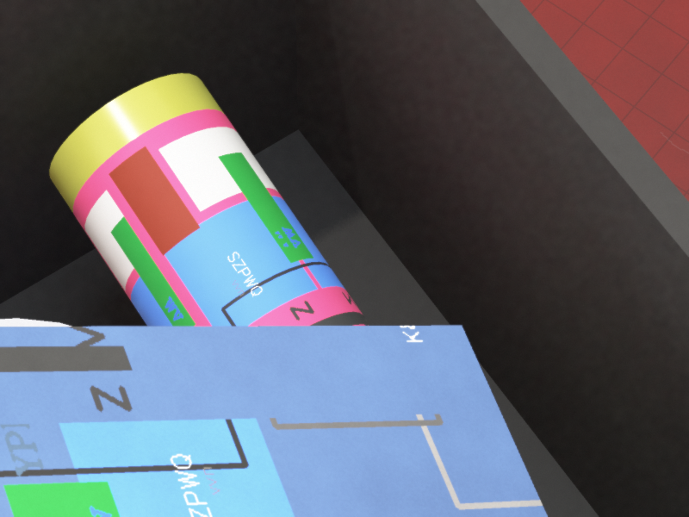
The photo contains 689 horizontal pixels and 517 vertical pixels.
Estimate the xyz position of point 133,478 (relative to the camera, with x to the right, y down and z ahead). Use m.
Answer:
(-0.053, 0.056, 0.708)

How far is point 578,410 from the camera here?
947 mm

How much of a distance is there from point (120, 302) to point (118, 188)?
0.146 metres

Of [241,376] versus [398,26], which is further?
[398,26]

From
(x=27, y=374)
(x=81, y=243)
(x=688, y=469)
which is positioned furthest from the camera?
(x=81, y=243)

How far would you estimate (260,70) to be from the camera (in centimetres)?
100.5

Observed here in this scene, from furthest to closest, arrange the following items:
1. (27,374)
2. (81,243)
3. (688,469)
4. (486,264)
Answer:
(81,243)
(486,264)
(688,469)
(27,374)

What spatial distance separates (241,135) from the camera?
1.036m

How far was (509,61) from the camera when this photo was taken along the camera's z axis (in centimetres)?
83.3

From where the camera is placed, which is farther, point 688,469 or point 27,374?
point 688,469

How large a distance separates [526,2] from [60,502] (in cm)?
45.2

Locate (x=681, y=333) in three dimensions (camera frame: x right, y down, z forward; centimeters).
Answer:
(10.0, 2.2, 82.7)

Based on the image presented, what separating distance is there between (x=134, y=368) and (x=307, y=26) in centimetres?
27.8

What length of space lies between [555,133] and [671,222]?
0.175 ft

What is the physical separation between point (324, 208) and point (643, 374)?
207 millimetres

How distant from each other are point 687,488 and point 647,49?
0.243 m

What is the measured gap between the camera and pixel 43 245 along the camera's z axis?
101.0 centimetres

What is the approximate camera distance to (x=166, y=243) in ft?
2.881

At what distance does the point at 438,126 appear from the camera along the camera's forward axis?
0.919m

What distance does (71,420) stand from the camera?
2.334ft

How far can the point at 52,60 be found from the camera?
914 mm

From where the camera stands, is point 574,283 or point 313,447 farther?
point 574,283

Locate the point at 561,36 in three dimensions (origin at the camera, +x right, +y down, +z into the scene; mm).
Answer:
(84, -86, 1084)
